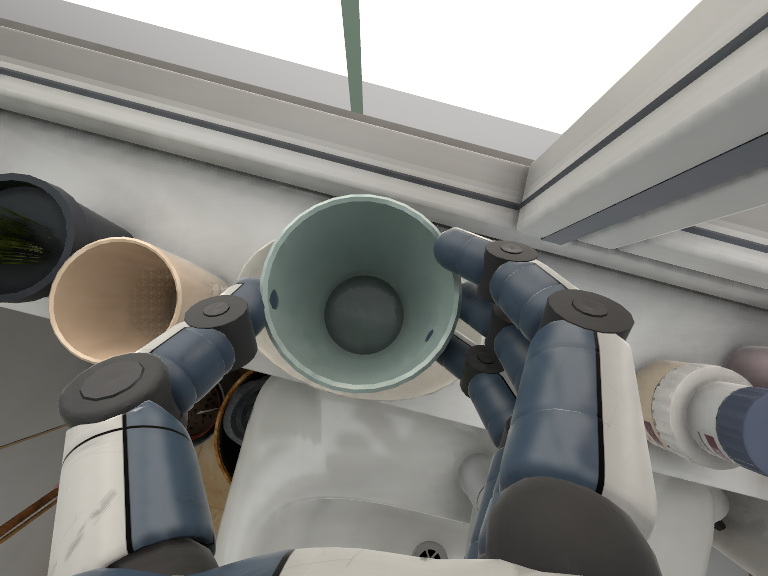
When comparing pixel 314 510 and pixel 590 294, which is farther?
pixel 314 510

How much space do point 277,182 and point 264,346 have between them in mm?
163

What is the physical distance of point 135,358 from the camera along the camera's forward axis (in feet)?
0.283

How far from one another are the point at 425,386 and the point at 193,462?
0.186m

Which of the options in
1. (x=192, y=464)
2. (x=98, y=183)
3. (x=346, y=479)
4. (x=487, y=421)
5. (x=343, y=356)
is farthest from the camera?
(x=346, y=479)

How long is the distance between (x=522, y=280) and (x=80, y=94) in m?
0.378

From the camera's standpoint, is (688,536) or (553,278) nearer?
(553,278)

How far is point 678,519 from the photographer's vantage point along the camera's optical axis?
37.9 cm

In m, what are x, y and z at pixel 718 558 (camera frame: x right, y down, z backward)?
(0.783, 0.633, -0.763)

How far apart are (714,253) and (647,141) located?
166 millimetres

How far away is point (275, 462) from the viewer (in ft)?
1.208

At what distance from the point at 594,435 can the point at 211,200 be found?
1.111ft

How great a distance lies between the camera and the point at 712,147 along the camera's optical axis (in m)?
0.132

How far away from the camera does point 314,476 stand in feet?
1.204

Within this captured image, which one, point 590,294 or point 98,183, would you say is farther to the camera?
point 98,183

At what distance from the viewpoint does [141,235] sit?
0.984ft

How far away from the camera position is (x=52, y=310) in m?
0.194

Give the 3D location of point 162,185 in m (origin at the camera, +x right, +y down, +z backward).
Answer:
(-0.207, -0.096, -0.305)

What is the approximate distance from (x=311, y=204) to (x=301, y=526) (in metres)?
0.428

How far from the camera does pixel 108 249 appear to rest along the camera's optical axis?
208mm

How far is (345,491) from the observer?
1.202ft

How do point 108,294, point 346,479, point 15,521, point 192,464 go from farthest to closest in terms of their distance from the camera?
point 15,521, point 346,479, point 108,294, point 192,464

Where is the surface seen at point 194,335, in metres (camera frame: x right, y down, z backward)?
(-0.056, 0.014, -0.097)
